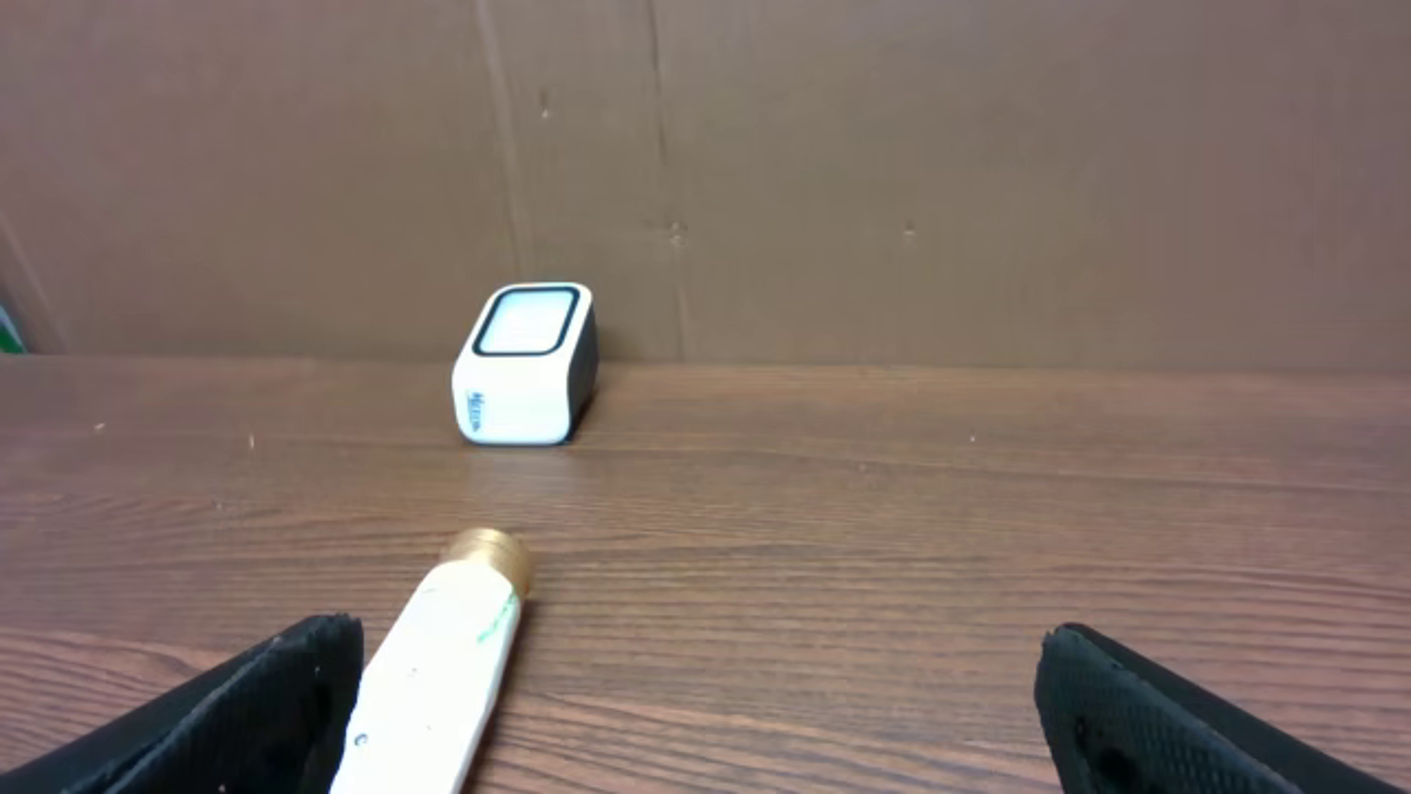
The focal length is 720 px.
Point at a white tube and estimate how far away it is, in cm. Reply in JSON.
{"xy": [428, 687], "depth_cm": 28.9}
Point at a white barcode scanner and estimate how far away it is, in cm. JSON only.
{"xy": [525, 365], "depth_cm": 52.3}
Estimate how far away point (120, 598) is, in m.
0.406
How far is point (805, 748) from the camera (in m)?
0.290
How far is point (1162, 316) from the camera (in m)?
0.562
